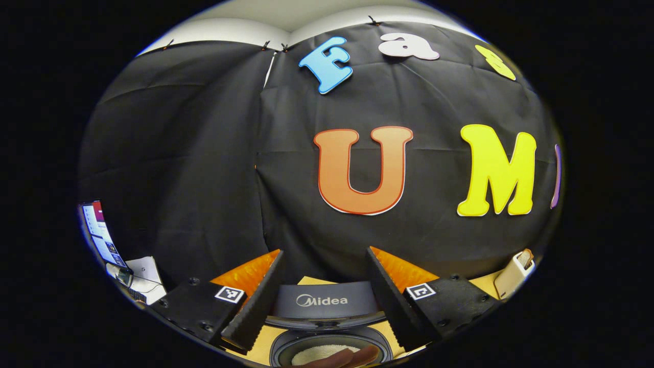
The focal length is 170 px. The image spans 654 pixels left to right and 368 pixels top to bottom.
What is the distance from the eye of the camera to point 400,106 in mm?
378

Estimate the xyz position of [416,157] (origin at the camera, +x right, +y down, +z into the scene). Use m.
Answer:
(0.241, -0.084, 0.376)

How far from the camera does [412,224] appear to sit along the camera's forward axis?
1.280ft

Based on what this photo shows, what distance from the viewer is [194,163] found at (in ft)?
1.528

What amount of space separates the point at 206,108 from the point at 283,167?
0.451m

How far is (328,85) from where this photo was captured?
484mm

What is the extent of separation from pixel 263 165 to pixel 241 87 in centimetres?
44.1

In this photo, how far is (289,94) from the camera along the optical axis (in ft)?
1.843

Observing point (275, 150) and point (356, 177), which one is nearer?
point (356, 177)

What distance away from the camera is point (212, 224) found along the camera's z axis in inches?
20.45

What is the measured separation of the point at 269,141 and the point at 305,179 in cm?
23.8

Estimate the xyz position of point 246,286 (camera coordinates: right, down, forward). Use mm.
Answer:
(-51, 74, 76)

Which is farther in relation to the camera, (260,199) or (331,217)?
(260,199)

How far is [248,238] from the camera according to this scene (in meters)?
0.600

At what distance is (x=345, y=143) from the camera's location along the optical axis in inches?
18.62

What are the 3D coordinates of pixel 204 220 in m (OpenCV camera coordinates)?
(-0.487, 0.156, 0.500)

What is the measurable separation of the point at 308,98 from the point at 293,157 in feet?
0.897

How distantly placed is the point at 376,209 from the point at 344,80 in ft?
1.653

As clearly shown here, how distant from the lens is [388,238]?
0.417m

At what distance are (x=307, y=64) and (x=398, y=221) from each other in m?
0.766
